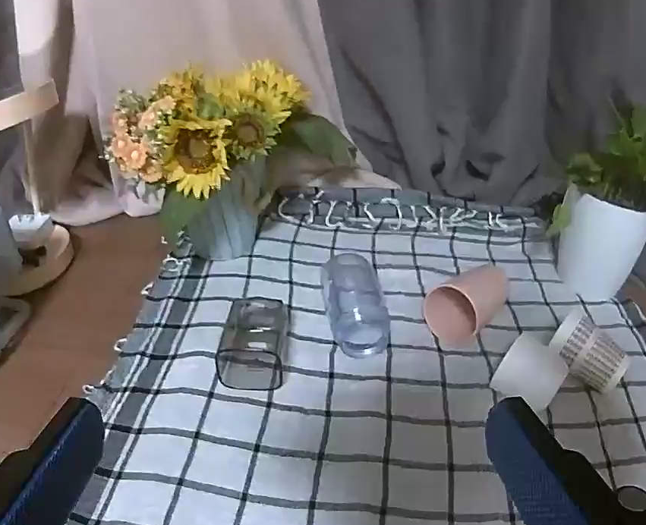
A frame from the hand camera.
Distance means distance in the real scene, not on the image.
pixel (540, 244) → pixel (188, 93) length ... 57.8 cm
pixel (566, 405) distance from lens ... 43.6 cm
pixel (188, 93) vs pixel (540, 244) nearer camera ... pixel (188, 93)
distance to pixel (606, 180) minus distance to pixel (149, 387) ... 7.1 cm
